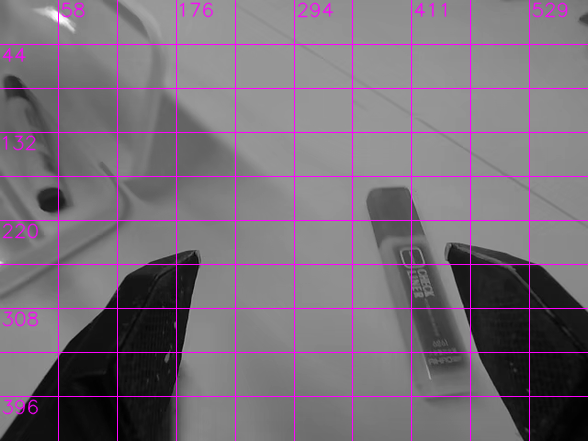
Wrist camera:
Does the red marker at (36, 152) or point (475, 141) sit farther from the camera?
point (475, 141)
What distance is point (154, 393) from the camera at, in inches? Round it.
3 in
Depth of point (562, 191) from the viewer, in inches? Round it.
10 in
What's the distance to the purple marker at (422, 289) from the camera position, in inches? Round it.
7 in
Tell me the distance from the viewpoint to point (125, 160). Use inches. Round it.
8 in
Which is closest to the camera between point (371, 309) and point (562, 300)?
point (562, 300)
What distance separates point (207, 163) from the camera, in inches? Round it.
9 in
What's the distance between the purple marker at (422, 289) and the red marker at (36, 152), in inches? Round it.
9 in
